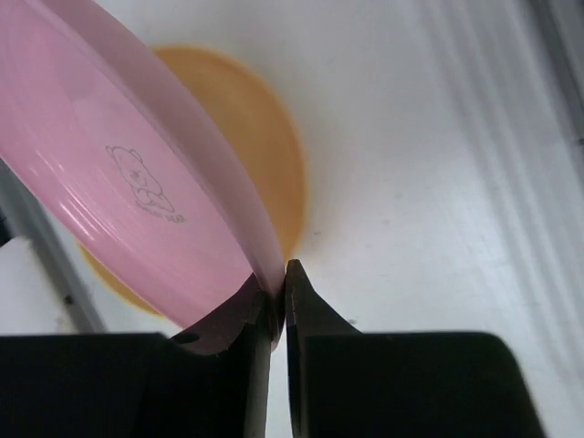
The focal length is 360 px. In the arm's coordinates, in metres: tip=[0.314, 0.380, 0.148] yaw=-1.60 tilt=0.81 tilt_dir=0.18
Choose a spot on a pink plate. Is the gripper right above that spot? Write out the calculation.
Pink plate: at (119, 164)
Where the gripper would land: (322, 234)
Error right in the image ≈ -0.065 m
Error up in the image ≈ 0.043 m
Image right, in the arm's axes = (cos(yaw), sin(yaw)) = (cos(-1.60), sin(-1.60)) = (-0.029, -1.000)
Image up, in the arm's axes = (-sin(yaw), cos(yaw)) = (1.000, -0.029)
Move = error right * image right + error up * image up = -0.065 * (-0.029, -1.000) + 0.043 * (1.000, -0.029) = (0.045, 0.064) m
Target = tip + move = (0.314, 0.380) + (0.045, 0.064) = (0.359, 0.444) m
Distance to move = sqrt(0.045^2 + 0.064^2) = 0.078 m
Lined up (within 0.02 m)? 0.078 >= 0.02, so no
